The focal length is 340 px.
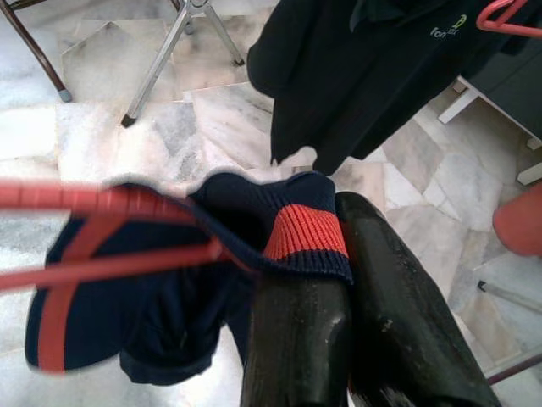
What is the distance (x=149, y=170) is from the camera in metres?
0.871

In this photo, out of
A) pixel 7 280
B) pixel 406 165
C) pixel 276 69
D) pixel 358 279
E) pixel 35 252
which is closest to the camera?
pixel 358 279

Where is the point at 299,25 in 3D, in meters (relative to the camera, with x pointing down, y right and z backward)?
(-0.247, 0.037, -0.479)

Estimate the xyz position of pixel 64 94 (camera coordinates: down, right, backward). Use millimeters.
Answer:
(-268, -525, -859)

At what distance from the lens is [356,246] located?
0.066 meters

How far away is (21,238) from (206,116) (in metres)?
0.541

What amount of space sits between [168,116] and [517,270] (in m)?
1.183

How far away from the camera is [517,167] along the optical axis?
4.336 ft

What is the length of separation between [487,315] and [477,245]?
216 mm

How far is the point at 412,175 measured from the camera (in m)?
1.133

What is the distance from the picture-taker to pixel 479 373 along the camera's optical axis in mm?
59

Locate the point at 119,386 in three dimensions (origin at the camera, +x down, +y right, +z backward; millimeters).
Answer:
(371, -307, -685)

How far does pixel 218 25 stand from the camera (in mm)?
916

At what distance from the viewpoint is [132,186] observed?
124 millimetres

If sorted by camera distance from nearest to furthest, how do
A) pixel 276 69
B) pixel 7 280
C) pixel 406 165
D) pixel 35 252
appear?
1. pixel 7 280
2. pixel 276 69
3. pixel 35 252
4. pixel 406 165

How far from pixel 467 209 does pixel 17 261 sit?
4.177ft

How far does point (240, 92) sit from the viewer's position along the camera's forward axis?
3.498 ft

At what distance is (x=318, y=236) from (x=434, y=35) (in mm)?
552

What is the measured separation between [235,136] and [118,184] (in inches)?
34.84

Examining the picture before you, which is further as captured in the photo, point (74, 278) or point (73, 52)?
point (73, 52)

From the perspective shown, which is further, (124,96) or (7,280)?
(124,96)

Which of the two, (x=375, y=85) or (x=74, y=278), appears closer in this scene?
(x=74, y=278)

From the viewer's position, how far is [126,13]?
1.049m
